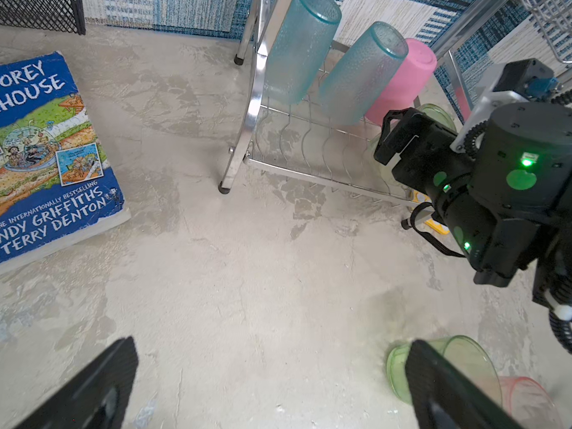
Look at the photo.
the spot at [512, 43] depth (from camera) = 24.5 inches
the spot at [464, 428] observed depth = 2.9 inches
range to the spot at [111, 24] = 15.8 inches
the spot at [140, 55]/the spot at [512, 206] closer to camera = the spot at [512, 206]
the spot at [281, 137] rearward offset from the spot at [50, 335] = 7.5 inches
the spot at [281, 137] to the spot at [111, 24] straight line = 12.1 inches
